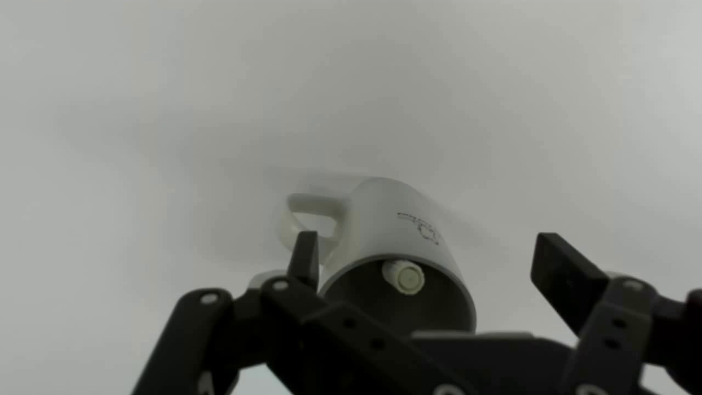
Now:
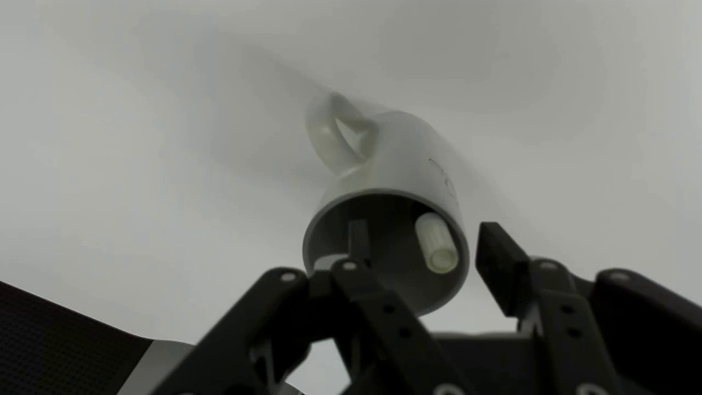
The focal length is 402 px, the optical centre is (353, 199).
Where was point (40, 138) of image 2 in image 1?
[27, 281]
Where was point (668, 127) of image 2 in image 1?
[609, 166]
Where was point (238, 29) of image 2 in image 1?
[208, 150]
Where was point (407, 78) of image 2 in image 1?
[368, 165]
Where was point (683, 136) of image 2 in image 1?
[625, 171]
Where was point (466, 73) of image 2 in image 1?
[421, 152]
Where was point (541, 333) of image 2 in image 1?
on the gripper
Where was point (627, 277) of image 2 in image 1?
on the gripper
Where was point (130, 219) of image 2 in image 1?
[124, 344]
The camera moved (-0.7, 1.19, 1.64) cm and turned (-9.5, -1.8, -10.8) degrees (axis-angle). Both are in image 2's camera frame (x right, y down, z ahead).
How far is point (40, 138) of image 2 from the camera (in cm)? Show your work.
In image 1: (27, 281)
Lens distortion: small
Without the rotation = (27, 281) rotated by (9.5, 1.8, 10.8) degrees = (47, 154)
Parallax in y = 154 - 138 = 16 px
Pixels from centre = 154 - 199 = -45 px
Depth = (focal length * move down - pixels from centre * move ahead) / parallax = (402 * 1.19 - (-45) * 1.64) / 16 = (478.38 - (-73.8)) / 16 = 552.18 / 16 = 34.5 cm
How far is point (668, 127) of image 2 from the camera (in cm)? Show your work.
In image 1: (609, 166)
Lens distortion: small
Without the rotation = (609, 166) rotated by (9.5, 1.8, 10.8) degrees = (640, 149)
Parallax in x = 640 - 668 = -28 px
Pixels from centre = 640 - 353 = 287 px
Depth = (focal length * move right - pixels from centre * move ahead) / parallax = (402 * (-0.7) - 287 * 1.64) / (-28) = (-281.4 - 470.68) / (-28) = -752.08 / (-28) = 26.9 cm
